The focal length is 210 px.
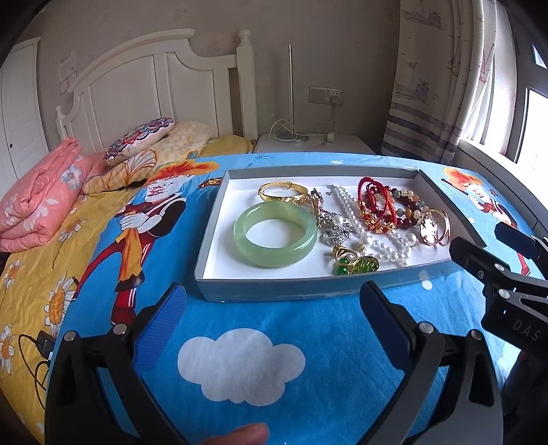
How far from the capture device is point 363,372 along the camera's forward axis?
0.355ft

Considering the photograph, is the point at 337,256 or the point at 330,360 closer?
the point at 330,360

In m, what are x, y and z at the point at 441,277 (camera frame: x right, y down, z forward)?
(0.169, 0.053, 0.157)

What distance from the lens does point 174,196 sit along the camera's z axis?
0.934ft

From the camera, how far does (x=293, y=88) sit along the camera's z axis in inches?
34.27

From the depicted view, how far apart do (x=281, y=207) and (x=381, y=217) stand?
11.1 centimetres

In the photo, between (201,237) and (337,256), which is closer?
(337,256)

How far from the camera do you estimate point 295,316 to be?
0.148 m

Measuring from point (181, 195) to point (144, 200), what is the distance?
6.7cm

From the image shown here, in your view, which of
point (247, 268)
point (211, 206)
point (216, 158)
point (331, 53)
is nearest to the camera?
point (247, 268)

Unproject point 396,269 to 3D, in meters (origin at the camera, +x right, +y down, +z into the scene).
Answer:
(0.094, 0.033, 0.139)

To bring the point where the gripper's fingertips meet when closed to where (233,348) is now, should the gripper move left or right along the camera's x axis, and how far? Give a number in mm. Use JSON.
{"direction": "left", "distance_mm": 28}

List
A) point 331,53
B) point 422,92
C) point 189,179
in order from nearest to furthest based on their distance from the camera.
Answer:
1. point 189,179
2. point 422,92
3. point 331,53

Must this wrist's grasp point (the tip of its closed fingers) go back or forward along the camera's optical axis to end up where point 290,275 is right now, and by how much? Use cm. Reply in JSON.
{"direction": "forward", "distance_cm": 4.3}

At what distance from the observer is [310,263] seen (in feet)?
0.600

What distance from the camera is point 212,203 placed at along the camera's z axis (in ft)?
0.873

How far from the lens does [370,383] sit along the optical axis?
3.96 inches

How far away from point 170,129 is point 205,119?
211 millimetres

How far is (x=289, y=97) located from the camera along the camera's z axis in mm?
852

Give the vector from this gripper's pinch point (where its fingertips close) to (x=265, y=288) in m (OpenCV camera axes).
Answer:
(-0.005, 0.009, 0.013)

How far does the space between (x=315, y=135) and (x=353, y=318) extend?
97.5cm

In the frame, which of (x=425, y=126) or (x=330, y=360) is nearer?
(x=330, y=360)

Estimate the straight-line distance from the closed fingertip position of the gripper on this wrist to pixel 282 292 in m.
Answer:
0.023

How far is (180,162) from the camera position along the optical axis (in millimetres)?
383

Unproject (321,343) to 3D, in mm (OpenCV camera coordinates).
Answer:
(34, 83, 129)

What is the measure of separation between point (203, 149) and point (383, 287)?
0.901 metres

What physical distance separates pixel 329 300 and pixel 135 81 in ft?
4.317
